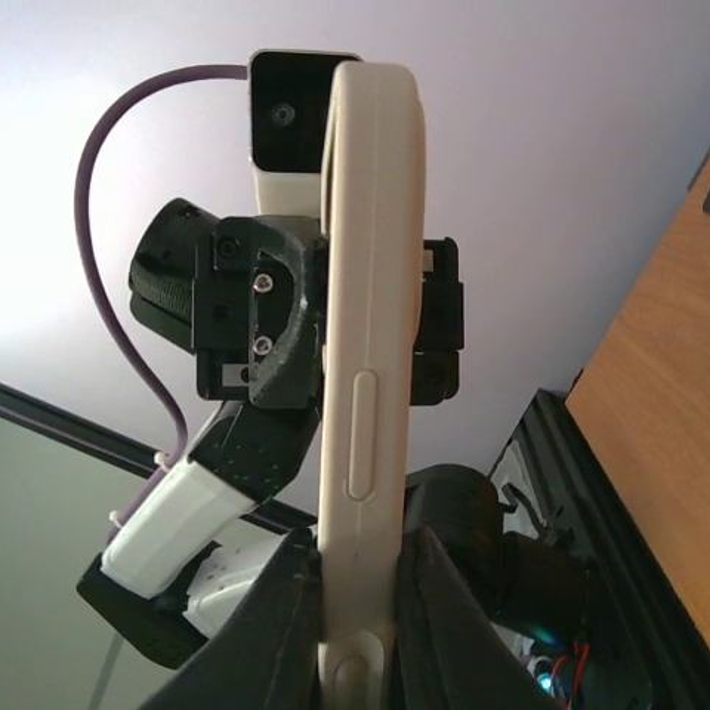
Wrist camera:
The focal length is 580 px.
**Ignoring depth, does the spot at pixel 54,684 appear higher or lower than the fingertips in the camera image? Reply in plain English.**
In the camera image, the spot at pixel 54,684 appears lower than the fingertips.

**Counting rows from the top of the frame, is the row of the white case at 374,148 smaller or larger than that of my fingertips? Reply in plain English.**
The row number is smaller for the white case at 374,148.

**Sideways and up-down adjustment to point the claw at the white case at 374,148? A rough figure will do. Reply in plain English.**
0 cm right and 6 cm up, roughly.

